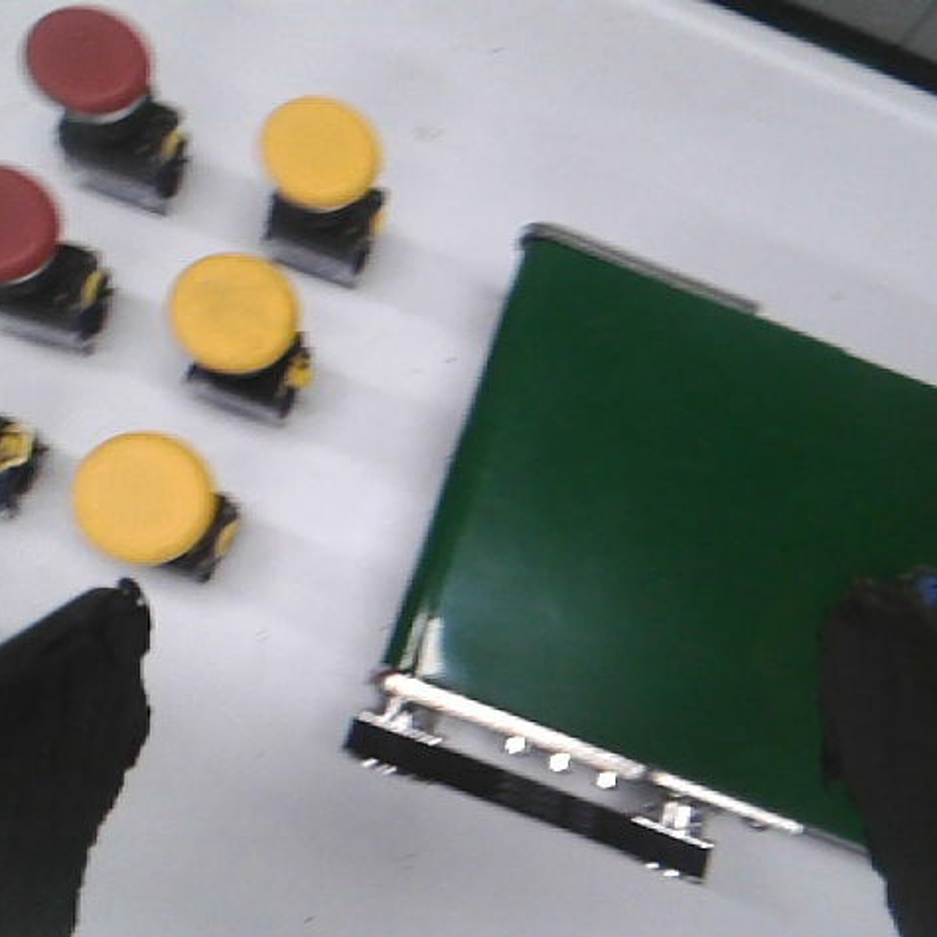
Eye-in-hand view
* **the yellow button near (320, 148) span across:** 3.6 cm.
* **the smooth domed yellow-capped button near (231, 304) z-depth:** 28.6 cm.
* **the yellow button near (320, 148) camera depth:** 30.4 cm.
* **the smooth domed yellow-capped button near (231, 304) est. width:** 3.6 cm.
